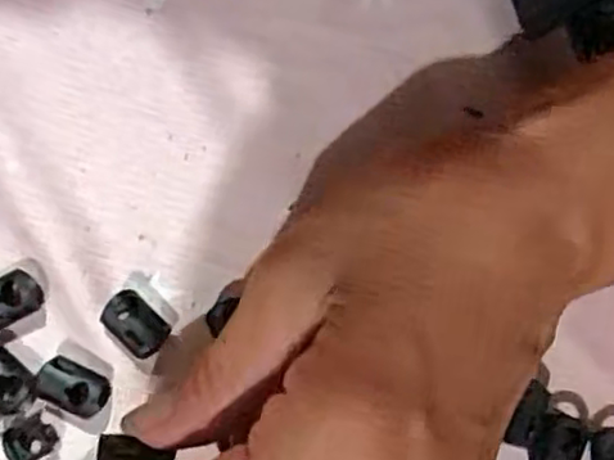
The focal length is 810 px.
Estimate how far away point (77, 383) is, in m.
0.238
